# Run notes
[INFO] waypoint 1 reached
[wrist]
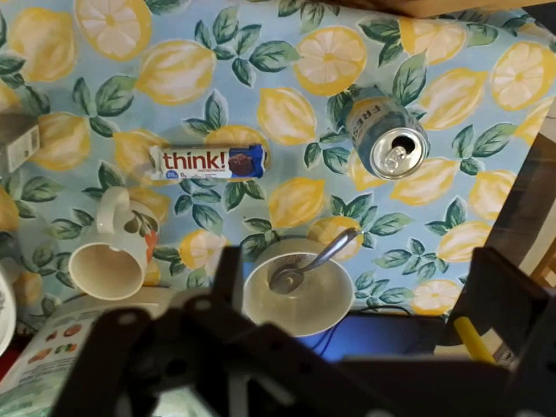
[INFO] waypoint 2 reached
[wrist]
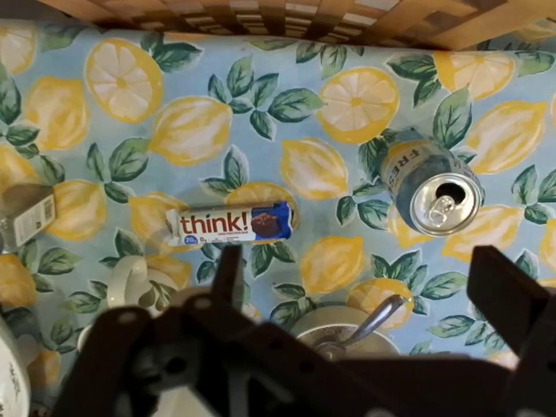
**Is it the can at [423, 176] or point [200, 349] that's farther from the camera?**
the can at [423, 176]

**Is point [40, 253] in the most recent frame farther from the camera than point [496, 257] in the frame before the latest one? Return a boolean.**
true

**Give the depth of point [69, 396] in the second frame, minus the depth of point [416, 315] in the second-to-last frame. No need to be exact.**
-0.58 meters

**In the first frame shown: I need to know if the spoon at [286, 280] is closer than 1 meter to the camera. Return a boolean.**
true

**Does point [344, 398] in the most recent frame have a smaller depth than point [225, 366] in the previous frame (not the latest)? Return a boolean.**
true

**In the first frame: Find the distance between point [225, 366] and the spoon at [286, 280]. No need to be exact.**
0.51 meters

